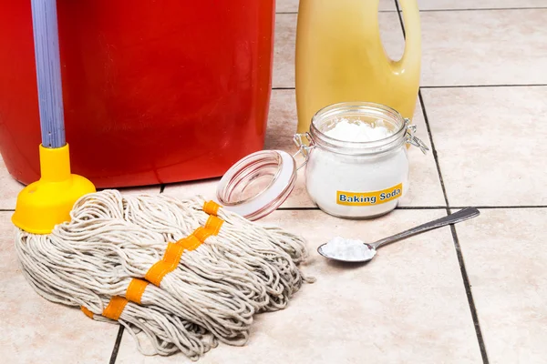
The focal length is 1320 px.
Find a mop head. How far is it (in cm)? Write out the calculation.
Position in the image: (166, 269)
Edge pixels: (18, 253), (311, 280)
Apparent size = √((311 − 18)² + (280 − 253)²) = 294 px
Physical size ≈ 25.7 cm
Distance = focal length × physical size / apparent size = 1320 × 25.7 / 294 = 115.4 cm
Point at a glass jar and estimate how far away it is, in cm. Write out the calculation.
Position in the image: (327, 168)
Edge pixels: (218, 194), (426, 146)
Apparent size = √((426 − 218)² + (194 − 146)²) = 213 px
Physical size ≈ 20.4 cm
Distance = focal length × physical size / apparent size = 1320 × 20.4 / 213 = 126.4 cm
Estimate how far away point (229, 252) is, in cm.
115.7
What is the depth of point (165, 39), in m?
1.23
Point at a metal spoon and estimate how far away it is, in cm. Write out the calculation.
Position in the image: (408, 233)
Edge pixels: (325, 257), (478, 211)
Apparent size = √((478 − 325)² + (257 − 211)²) = 160 px
Physical size ≈ 15.4 cm
Distance = focal length × physical size / apparent size = 1320 × 15.4 / 160 = 127.0 cm
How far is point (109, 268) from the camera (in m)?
1.15
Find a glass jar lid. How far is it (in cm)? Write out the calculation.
Position in the image: (258, 184)
Edge pixels: (221, 205), (294, 161)
Apparent size = √((294 − 221)² + (205 − 161)²) = 85 px
Physical size ≈ 8.3 cm
Distance = focal length × physical size / apparent size = 1320 × 8.3 / 85 = 128.9 cm
